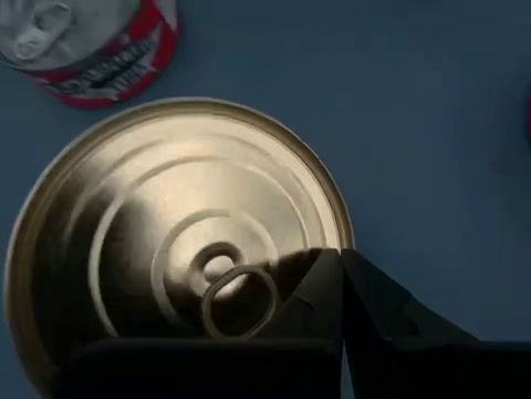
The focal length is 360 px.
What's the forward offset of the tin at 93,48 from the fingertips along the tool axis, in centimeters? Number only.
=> 7.3
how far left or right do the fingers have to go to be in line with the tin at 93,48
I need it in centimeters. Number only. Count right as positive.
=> -10.3
